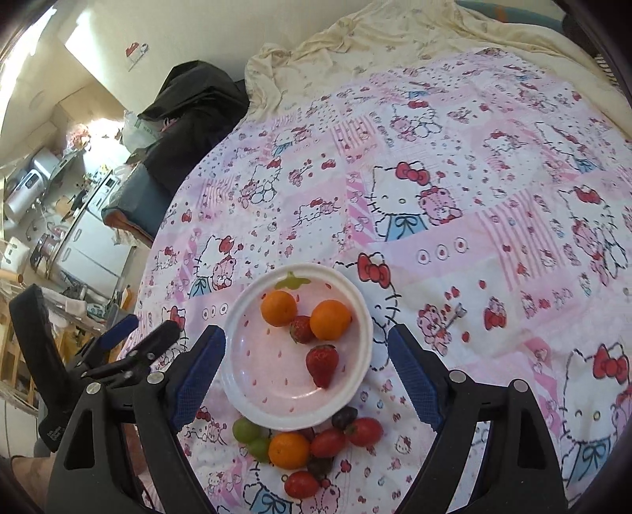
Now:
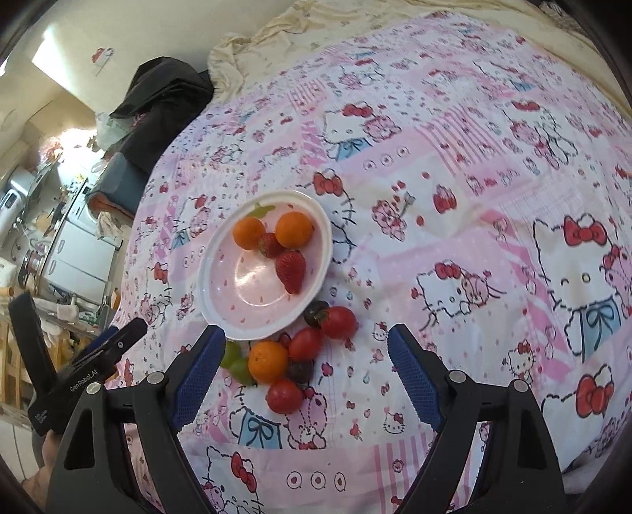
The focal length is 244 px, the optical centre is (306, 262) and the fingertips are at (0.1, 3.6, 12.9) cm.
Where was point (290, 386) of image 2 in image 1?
[308, 477]
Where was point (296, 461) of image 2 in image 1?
out of view
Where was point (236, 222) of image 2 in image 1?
[264, 289]
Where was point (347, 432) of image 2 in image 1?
out of view
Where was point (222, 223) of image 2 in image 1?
[249, 285]
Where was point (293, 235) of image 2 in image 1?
[330, 330]
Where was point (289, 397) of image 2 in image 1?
[306, 486]
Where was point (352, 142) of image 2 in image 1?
[405, 219]
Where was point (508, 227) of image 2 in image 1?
[547, 357]
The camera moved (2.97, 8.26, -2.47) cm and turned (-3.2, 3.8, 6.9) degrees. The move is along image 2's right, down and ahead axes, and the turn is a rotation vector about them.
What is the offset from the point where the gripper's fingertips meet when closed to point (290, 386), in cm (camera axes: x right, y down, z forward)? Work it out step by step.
In image 1: (308, 477)
Lens distortion: too large to triangulate
Depth by eye ≈ 19.6 cm
Right of the camera ≈ -1.4 cm
Down from the camera ≈ 11.0 cm
Offset = (right, down, depth) − fingertips = (-1.4, 11.0, 19.6) − (0.1, 3.6, 12.9) = (-1.5, 7.4, 6.7) cm
Between the fingers? no
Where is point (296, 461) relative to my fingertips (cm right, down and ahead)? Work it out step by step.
In image 1: out of view, so can't triangulate
Depth by eye ≈ 16.5 cm
Right of the camera ≈ -0.8 cm
Down from the camera ≈ 17.8 cm
Offset = (right, down, depth) − fingertips = (-0.8, 17.8, 16.5) − (0.1, 3.6, 12.9) = (-0.9, 14.2, 3.6) cm
Between the fingers? no
